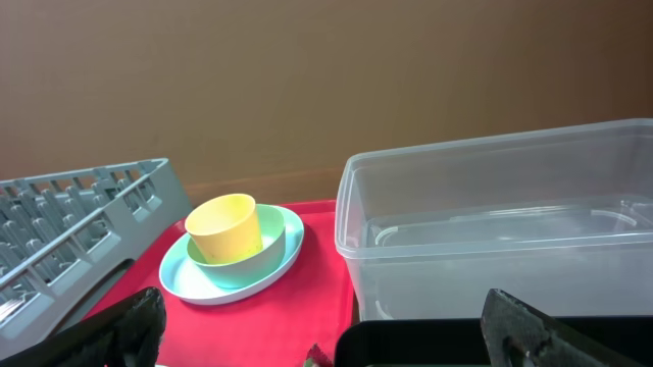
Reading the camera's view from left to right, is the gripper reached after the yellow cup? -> yes
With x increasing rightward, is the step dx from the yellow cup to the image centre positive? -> yes
